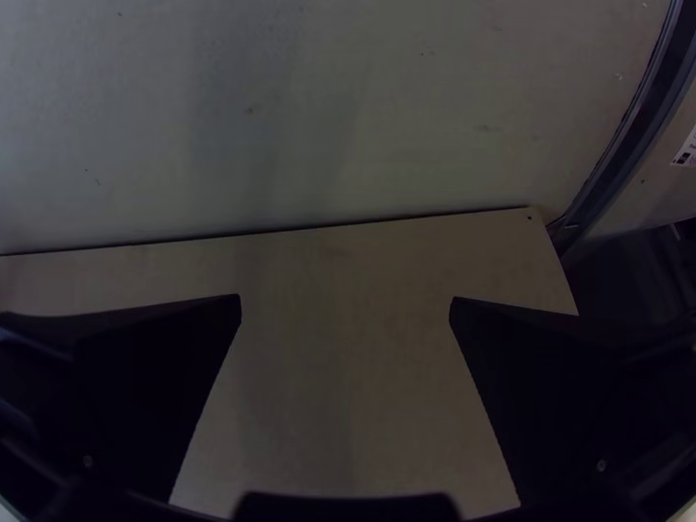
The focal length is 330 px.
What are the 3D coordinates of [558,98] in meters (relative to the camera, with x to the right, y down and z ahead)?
(0.247, -0.181, 0.295)

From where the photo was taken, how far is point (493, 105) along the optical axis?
307 millimetres

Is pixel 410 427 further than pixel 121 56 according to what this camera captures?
Yes

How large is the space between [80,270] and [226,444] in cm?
36.0

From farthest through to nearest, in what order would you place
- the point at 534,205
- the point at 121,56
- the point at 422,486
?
the point at 534,205 > the point at 422,486 > the point at 121,56

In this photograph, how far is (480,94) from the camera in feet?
0.963

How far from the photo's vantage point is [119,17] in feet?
0.583

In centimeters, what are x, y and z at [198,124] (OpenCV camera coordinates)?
(-15.6, -13.8, 29.9)

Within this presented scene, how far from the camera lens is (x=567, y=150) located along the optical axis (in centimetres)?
36.9

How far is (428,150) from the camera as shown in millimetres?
361

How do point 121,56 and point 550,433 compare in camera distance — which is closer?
point 550,433

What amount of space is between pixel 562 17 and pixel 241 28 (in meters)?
0.305

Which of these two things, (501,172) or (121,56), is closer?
(121,56)

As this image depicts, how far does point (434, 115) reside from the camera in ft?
1.043

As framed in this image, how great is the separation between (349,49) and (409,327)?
299 mm

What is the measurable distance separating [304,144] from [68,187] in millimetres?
355

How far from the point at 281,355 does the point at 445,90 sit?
1.096 feet

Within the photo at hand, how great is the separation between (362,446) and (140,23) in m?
0.462

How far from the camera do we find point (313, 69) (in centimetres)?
26.2

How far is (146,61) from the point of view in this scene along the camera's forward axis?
0.736 ft

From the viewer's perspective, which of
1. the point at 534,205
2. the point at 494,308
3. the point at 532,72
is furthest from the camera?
the point at 534,205

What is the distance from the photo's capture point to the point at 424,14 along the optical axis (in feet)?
0.715

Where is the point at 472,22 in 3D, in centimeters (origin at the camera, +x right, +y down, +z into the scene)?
(11.3, -20.8, 22.3)
